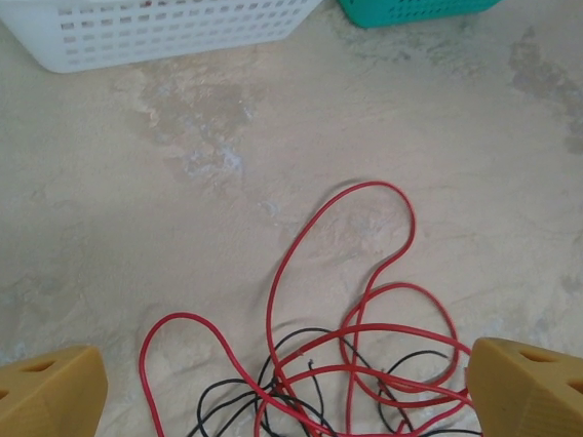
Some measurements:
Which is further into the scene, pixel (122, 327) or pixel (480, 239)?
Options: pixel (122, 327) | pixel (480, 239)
pixel (480, 239)
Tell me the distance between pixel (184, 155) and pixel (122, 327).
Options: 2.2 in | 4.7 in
4.7 in
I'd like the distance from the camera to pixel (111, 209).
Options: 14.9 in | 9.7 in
9.7 in
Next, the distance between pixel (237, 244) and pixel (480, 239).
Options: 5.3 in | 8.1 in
8.1 in
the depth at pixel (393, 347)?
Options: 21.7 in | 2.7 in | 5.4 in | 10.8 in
10.8 in
